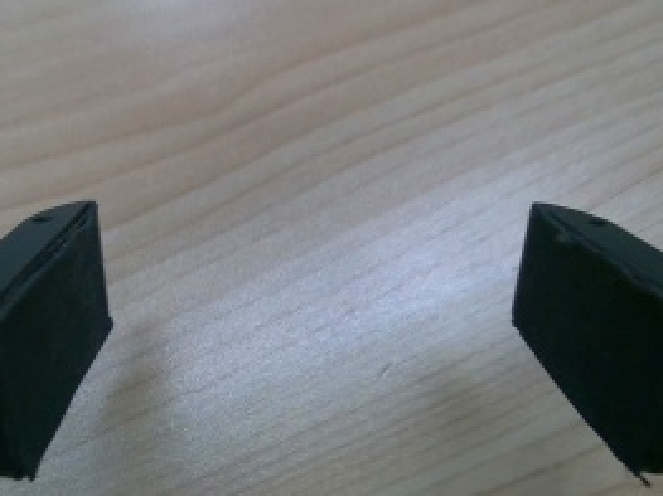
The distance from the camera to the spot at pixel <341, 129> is 5.8 inches.
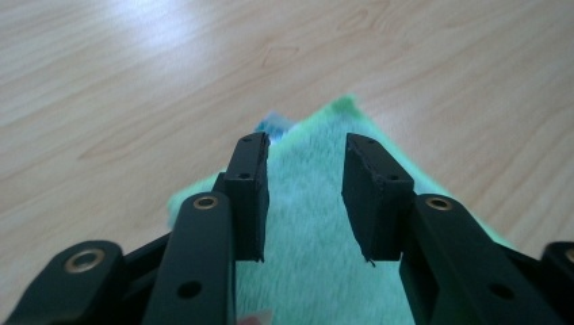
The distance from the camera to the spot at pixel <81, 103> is 7.2 inches.
